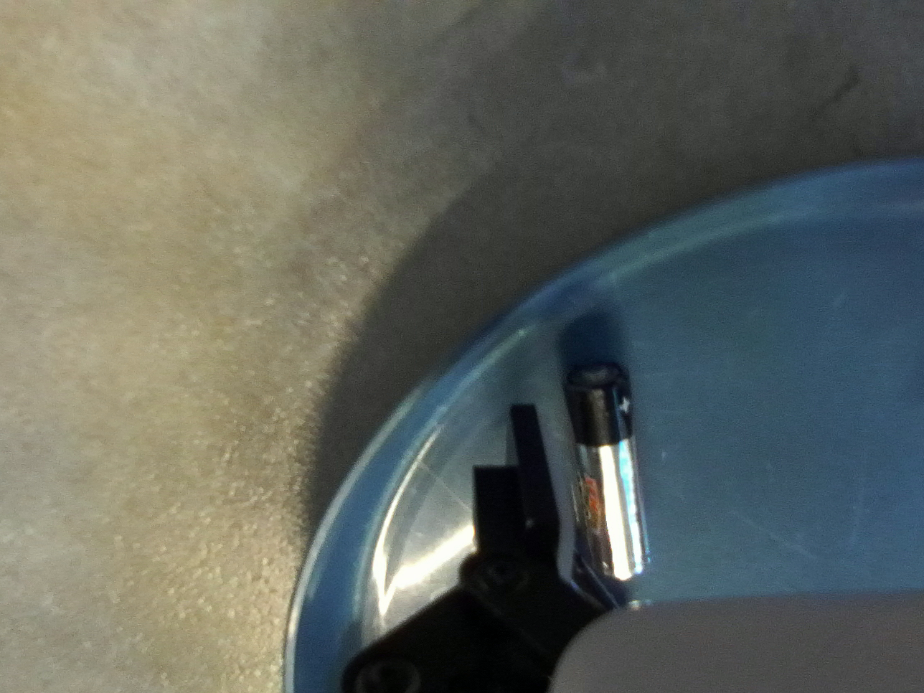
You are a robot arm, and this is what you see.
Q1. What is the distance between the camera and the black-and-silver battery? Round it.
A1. 17 centimetres

